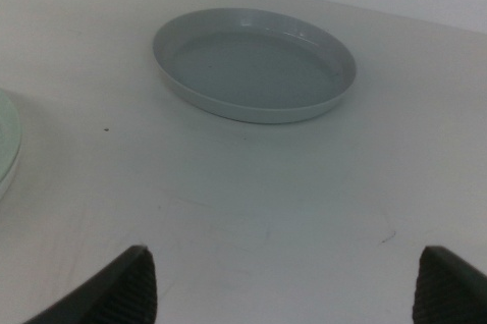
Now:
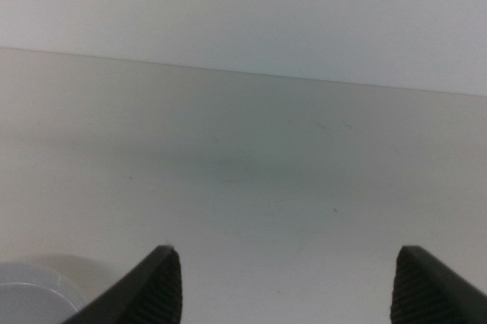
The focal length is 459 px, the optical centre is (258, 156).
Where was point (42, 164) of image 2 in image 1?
out of view
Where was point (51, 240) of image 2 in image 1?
out of view
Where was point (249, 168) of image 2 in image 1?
[211, 39]
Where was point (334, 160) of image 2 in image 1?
[304, 46]
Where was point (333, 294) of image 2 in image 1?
[297, 142]
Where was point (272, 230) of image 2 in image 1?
[233, 86]
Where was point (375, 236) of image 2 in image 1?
[345, 105]
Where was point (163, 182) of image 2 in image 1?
[112, 38]
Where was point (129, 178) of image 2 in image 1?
[73, 29]
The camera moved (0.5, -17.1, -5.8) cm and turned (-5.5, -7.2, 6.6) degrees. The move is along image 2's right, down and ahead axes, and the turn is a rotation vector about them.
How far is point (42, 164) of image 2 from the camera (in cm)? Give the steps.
In image 1: out of view, so can't triangulate
Depth by eye ≈ 52.9 cm
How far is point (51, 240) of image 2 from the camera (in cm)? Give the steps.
In image 1: out of view, so can't triangulate
Depth by eye ≈ 45.6 cm
